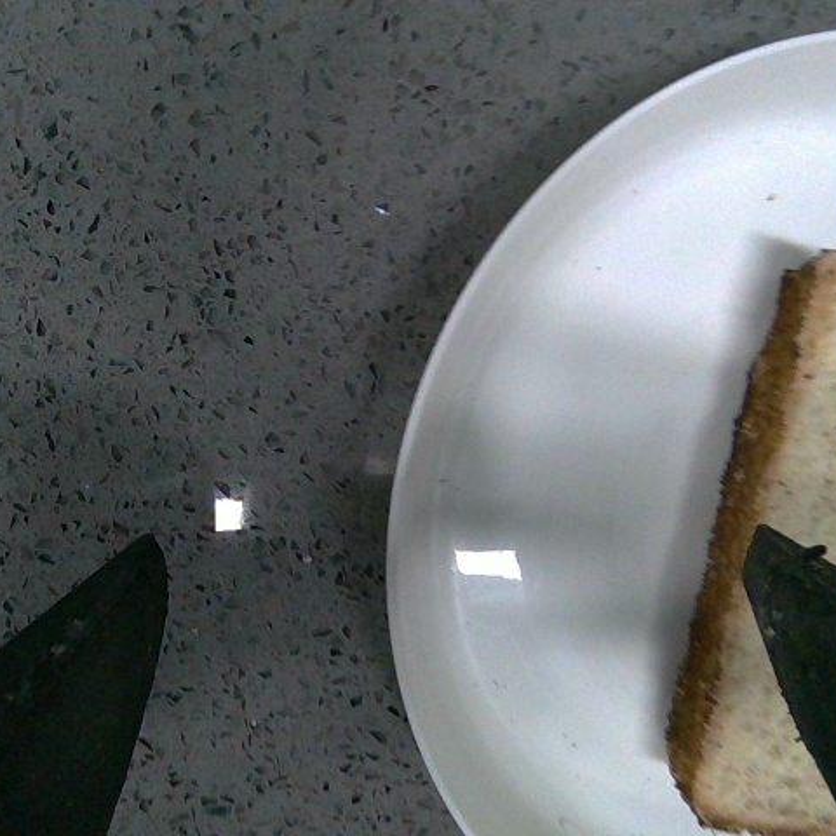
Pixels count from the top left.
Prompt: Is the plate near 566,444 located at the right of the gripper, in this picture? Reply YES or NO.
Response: YES

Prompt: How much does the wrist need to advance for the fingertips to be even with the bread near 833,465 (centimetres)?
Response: About 2.6 cm

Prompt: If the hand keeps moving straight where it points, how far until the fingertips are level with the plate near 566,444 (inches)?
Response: About 1.3 in

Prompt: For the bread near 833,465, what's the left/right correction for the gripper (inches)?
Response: Right by 2.8 in

